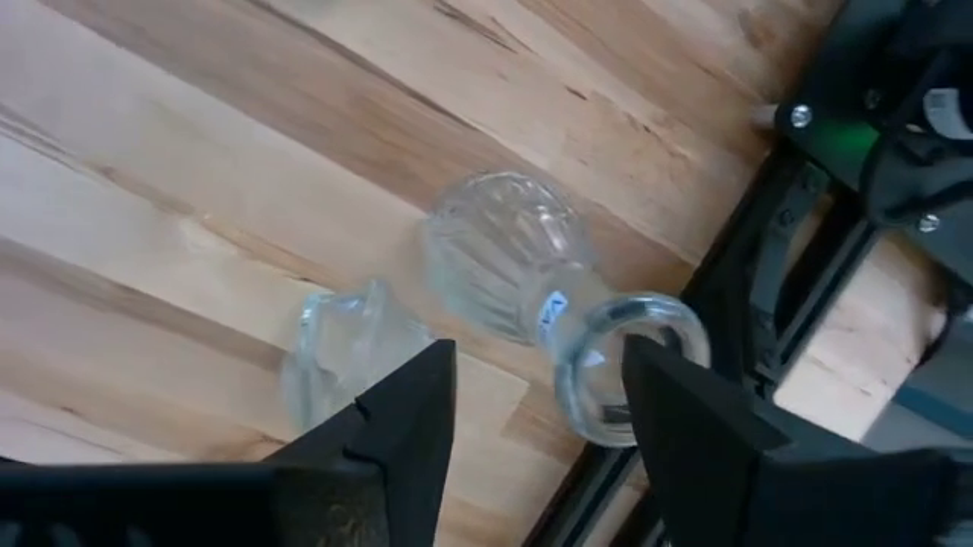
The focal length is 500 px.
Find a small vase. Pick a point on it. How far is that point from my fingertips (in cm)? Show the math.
Where the fingertips would meet: pixel (544, 359), depth: about 10.9 cm
Small vase: pixel (362, 335), depth: about 23.7 cm
Forward = object depth - fingertip depth = 23.7 - 10.9 = 12.8 cm
Right of the fingertips: about -7.5 cm
Down from the fingertips: about 1.0 cm
Distance = sqrt(forward^2 + right^2 + down^2) = sqrt(12.8^2 + (-7.5)^2 + 1.0^2) = 14.9 cm
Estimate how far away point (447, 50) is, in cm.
21.2
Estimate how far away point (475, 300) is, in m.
0.24
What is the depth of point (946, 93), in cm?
20.7
